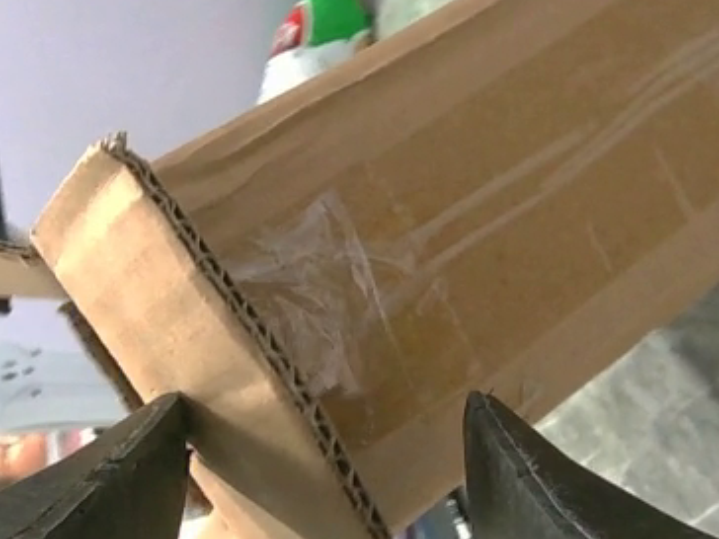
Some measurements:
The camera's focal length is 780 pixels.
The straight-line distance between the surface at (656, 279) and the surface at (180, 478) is 11.6 centimeters.
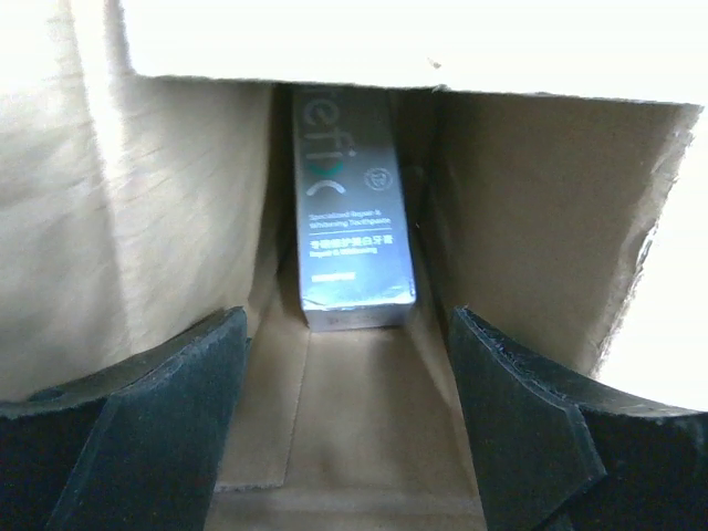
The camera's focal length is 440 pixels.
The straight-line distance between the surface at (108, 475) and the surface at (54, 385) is 2.3 centimeters.
